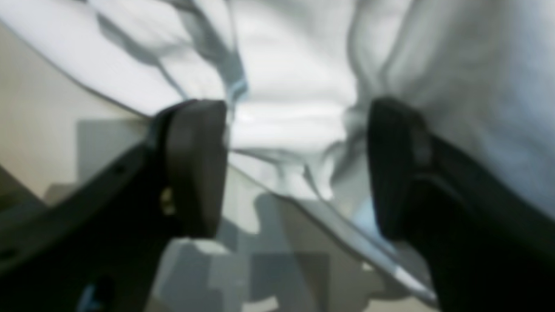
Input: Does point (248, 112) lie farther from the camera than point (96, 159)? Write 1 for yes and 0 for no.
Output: 0
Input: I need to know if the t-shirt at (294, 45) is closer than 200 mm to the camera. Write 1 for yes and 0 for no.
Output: 1
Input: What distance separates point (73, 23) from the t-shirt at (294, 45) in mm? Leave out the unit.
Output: 82
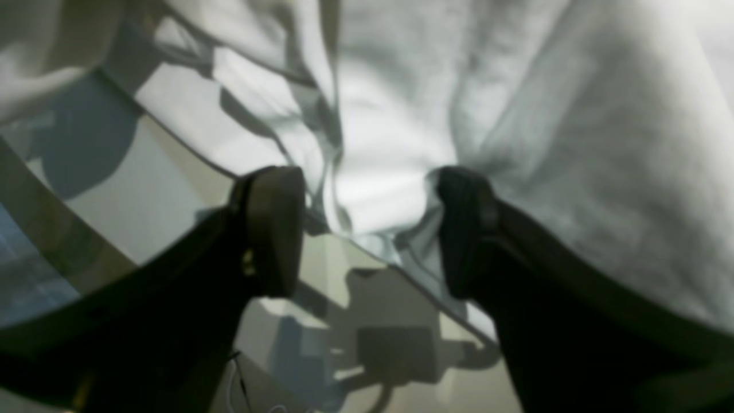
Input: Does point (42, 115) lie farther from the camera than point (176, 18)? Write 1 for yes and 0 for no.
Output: 1
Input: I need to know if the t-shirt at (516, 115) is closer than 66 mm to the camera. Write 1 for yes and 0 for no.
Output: 0
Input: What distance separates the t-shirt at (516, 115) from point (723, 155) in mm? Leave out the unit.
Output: 67
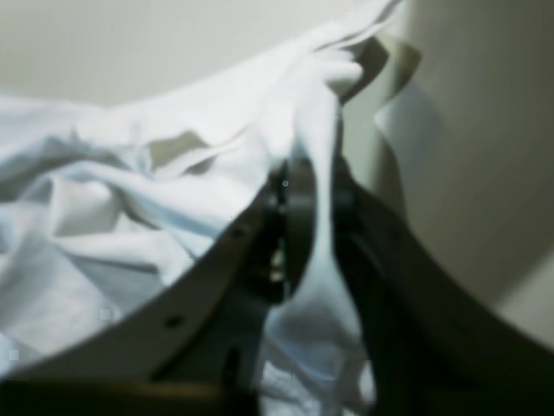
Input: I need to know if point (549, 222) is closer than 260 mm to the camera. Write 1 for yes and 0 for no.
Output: 1
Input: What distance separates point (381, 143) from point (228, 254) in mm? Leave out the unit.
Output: 153
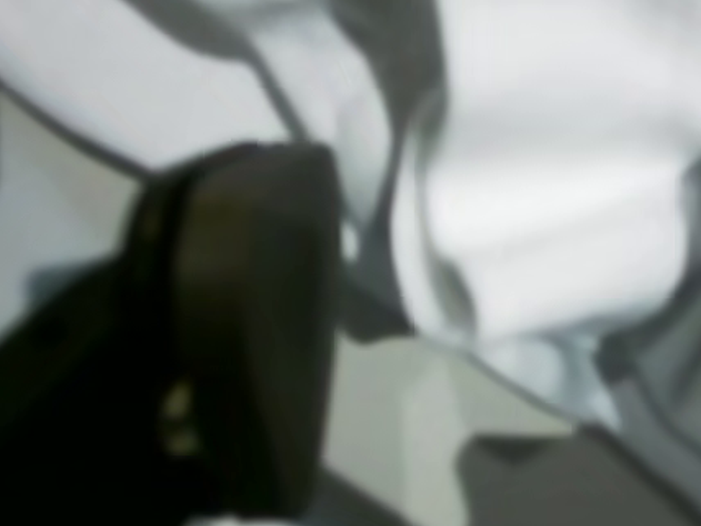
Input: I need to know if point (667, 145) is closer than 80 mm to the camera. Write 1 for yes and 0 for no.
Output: 0
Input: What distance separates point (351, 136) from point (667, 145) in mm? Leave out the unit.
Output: 42
